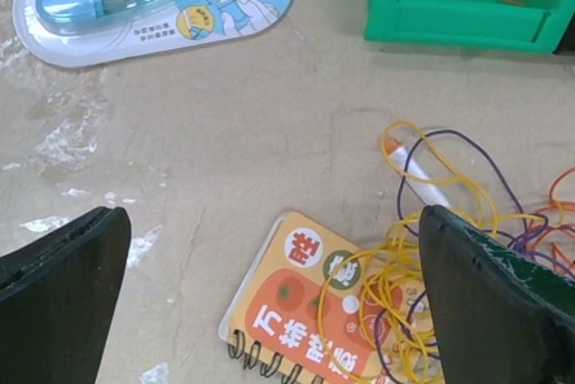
Operator: If air were blown at the green bin @ (x=469, y=30) from the outside inward toward the photo's middle, which way would the green bin @ (x=469, y=30) be pushed, right or left?
a. right
b. left
Robot: b. left
Operator: Which side of the green bin @ (x=469, y=30) would you tap to send it toward the middle of the picture, left or right?
a. left
b. right
Robot: b. right
